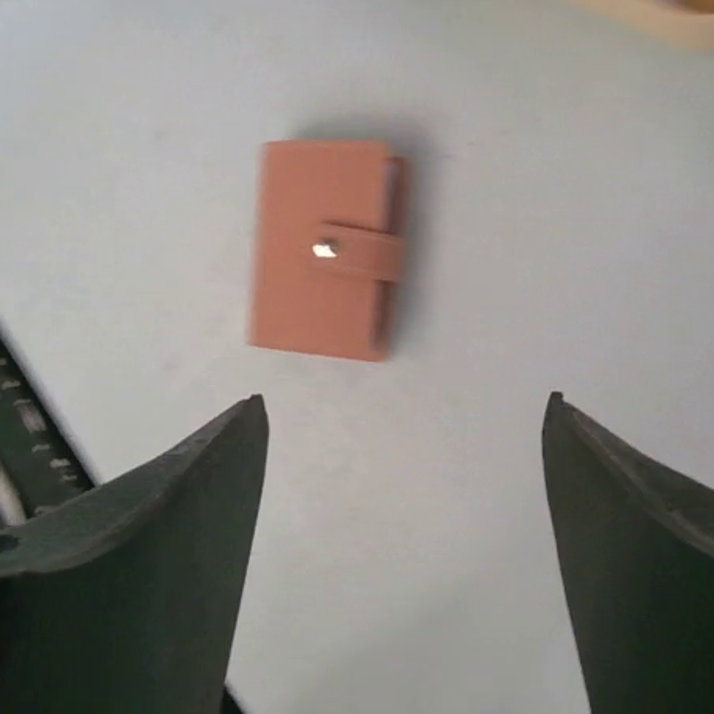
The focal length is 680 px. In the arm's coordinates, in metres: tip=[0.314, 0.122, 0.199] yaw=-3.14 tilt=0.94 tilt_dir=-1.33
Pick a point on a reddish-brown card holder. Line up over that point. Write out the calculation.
Reddish-brown card holder: at (332, 211)
Where the gripper would land: (523, 374)
Offset right in the picture ≈ -0.088 m
Offset up in the picture ≈ 0.078 m
Picture right, in the arm's axes = (cos(yaw), sin(yaw)) = (cos(-3.14), sin(-3.14)) = (-1.000, -0.002)
Picture up, in the arm's axes = (-sin(yaw), cos(yaw)) = (0.002, -1.000)
Move = offset right * picture right + offset up * picture up = -0.088 * (-1.000, -0.002) + 0.078 * (0.002, -1.000) = (0.088, -0.078) m
Goal = tip + move = (0.314, 0.122) + (0.088, -0.078) = (0.402, 0.044) m
Length of the move = sqrt(0.088^2 + (-0.078)^2) = 0.118 m
Lined up to begin with (within 0.02 m)? 0.118 >= 0.02, so no
